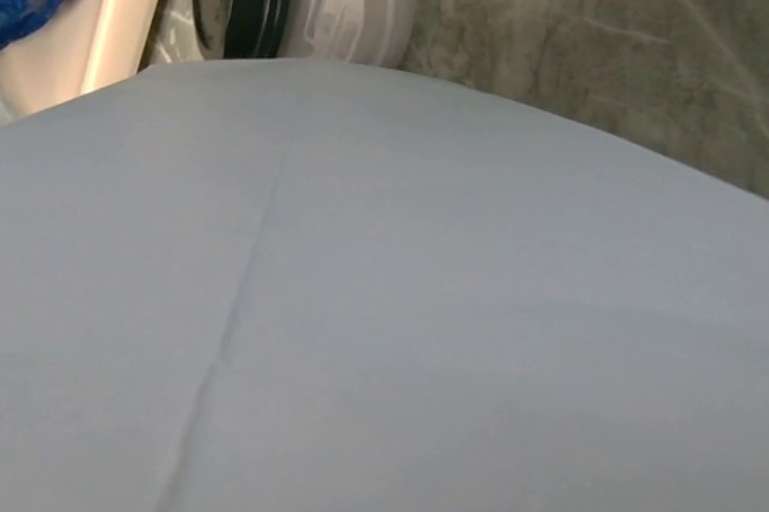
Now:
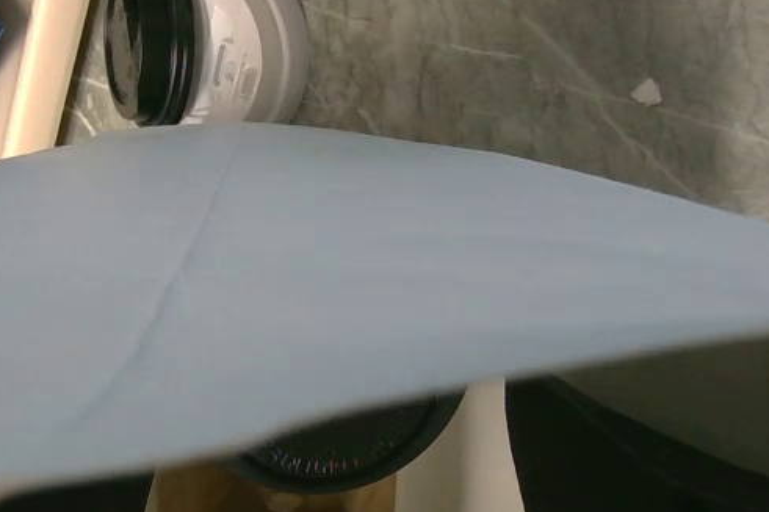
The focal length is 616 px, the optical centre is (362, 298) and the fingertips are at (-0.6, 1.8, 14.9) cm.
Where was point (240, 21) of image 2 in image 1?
out of view
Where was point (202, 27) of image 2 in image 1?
out of view
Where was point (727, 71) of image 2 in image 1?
out of view
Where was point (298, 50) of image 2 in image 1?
[404, 7]
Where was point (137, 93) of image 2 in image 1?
[223, 39]
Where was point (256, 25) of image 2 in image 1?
out of view
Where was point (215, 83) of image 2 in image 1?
[309, 36]
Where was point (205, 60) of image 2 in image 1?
[301, 8]
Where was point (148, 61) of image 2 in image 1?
[238, 6]
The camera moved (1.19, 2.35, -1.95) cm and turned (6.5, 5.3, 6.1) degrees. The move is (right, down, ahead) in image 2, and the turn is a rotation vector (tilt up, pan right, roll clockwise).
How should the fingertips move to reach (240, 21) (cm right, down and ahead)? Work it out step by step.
Same point in image 1: out of view, so can't triangulate
Depth by eye ≈ 27.2 cm
Right of the camera ≈ -5.5 cm
Down from the camera ≈ -12.4 cm
Offset = (right, down, depth) - fingertips = (-5.5, -12.4, 27.2) - (-0.6, 1.8, 14.9) = (-4.9, -14.2, 12.3) cm
Between the fingers? no
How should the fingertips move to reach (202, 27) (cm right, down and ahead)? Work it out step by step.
Same point in image 1: out of view, so can't triangulate
Depth by eye ≈ 28.1 cm
Right of the camera ≈ -7.4 cm
Down from the camera ≈ -12.5 cm
Offset = (right, down, depth) - fingertips = (-7.4, -12.5, 28.1) - (-0.6, 1.8, 14.9) = (-6.8, -14.3, 13.2) cm
Between the fingers? no
